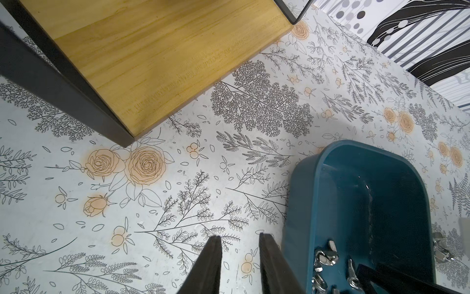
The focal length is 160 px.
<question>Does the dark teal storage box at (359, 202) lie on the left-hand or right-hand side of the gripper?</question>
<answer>Right</answer>
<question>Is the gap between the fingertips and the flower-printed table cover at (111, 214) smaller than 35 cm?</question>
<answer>Yes</answer>
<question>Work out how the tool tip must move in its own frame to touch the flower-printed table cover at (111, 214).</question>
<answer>Left by 12.3 cm; down by 4.1 cm; forward by 5.4 cm</answer>
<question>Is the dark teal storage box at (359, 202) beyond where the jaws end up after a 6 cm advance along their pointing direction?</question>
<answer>Yes</answer>
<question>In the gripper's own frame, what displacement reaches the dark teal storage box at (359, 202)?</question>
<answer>Right by 18.3 cm; down by 9.0 cm; forward by 12.1 cm</answer>
